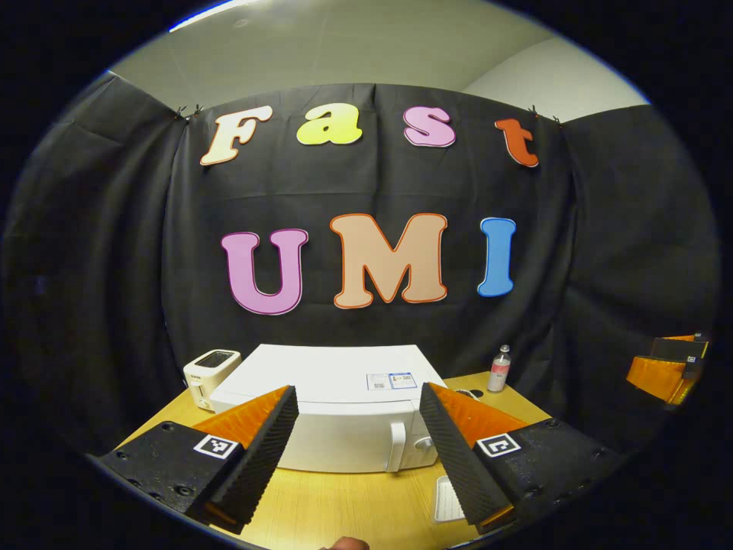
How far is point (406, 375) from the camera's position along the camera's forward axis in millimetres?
403

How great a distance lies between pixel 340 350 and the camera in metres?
0.525

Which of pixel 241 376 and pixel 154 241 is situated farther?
pixel 154 241

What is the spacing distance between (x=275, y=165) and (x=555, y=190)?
1087 millimetres

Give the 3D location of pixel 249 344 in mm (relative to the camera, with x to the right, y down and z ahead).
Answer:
(-393, 263, 721)

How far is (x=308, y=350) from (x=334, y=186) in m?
0.561

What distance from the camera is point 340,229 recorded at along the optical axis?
0.721 metres

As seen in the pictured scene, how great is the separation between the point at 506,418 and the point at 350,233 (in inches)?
26.98

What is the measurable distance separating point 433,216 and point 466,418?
2.368 feet

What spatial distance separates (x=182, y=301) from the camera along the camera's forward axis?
0.710 metres

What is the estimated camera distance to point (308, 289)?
2.368ft

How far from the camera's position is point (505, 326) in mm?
735

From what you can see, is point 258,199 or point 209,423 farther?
point 258,199

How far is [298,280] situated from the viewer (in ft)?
2.398

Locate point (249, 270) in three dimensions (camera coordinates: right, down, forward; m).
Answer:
(-0.386, -0.020, 0.738)

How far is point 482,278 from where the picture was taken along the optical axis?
0.745 metres

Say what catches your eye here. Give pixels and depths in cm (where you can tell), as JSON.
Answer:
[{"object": "microwave oven", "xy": [335, 420], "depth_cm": 28.9}, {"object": "toaster", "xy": [209, 374], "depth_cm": 50.3}, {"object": "wooden counter", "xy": [350, 508]}, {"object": "small bottle", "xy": [499, 368], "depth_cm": 59.4}]
